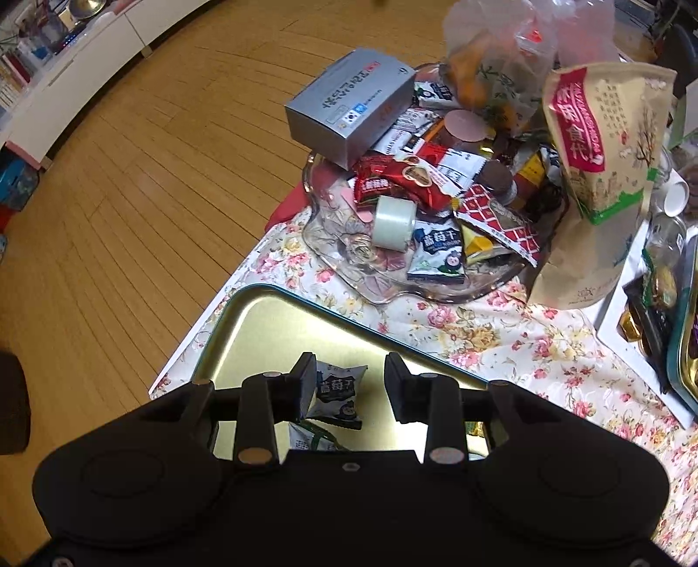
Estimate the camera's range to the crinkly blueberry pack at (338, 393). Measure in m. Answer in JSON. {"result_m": 0.255}
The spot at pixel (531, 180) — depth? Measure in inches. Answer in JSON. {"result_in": 11.5}
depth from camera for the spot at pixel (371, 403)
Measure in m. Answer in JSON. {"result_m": 0.270}
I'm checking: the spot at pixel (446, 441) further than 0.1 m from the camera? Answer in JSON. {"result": false}
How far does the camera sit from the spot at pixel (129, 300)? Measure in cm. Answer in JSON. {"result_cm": 67.7}
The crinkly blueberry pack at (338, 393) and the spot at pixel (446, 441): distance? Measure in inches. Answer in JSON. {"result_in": 7.8}
